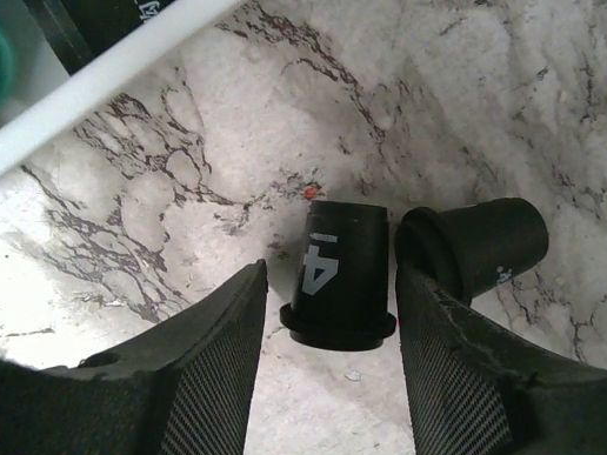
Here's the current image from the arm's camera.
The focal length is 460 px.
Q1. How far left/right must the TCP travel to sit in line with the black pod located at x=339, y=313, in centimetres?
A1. Right 0.6 centimetres.

